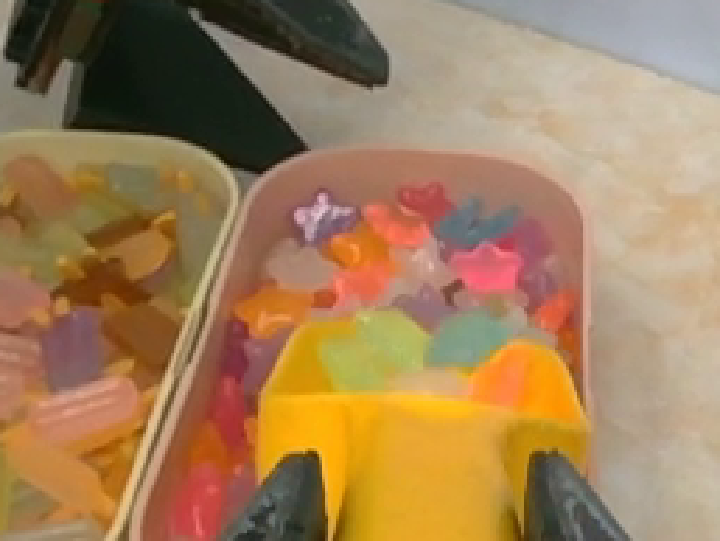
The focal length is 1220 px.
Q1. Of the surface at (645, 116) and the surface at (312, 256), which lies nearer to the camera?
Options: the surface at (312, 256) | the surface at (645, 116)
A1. the surface at (312, 256)

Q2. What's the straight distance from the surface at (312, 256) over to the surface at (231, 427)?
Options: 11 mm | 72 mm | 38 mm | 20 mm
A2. 72 mm

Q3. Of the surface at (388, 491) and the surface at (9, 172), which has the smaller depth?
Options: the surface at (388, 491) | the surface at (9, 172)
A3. the surface at (388, 491)

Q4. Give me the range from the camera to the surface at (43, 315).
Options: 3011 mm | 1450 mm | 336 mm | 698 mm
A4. 336 mm

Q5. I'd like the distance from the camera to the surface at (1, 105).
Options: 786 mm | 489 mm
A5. 489 mm

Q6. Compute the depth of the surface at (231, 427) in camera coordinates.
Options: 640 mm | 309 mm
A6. 309 mm

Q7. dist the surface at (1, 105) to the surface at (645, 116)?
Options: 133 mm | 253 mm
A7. 253 mm

